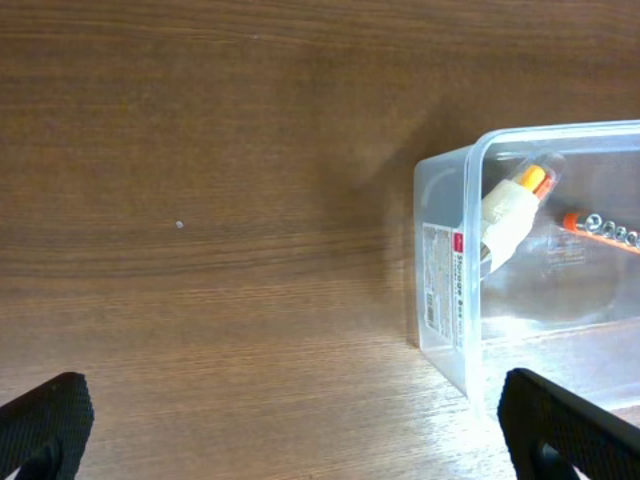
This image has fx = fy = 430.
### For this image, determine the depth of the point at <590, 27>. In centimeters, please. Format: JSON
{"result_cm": 37.6}

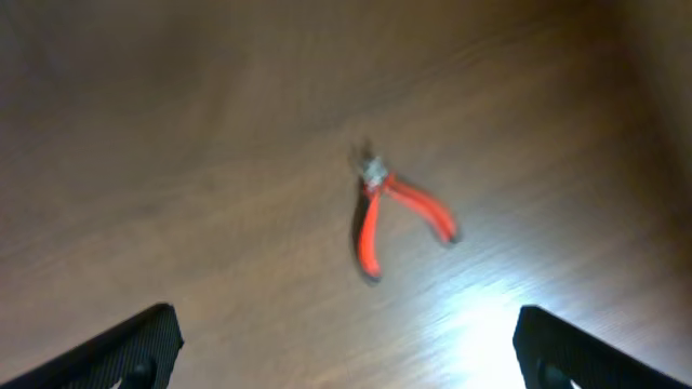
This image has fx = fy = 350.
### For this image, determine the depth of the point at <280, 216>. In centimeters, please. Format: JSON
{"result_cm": 30.4}

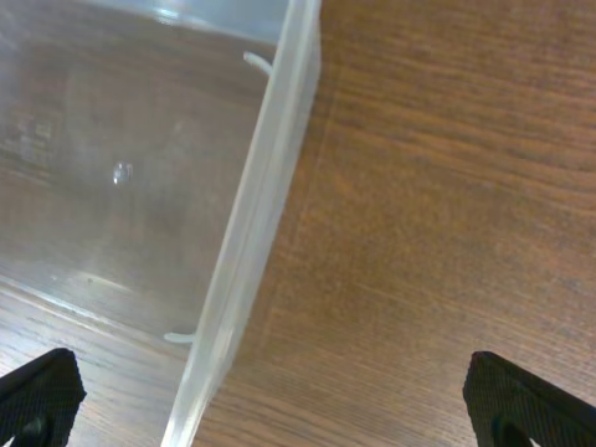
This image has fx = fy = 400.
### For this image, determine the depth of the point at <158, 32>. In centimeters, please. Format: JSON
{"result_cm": 20.1}

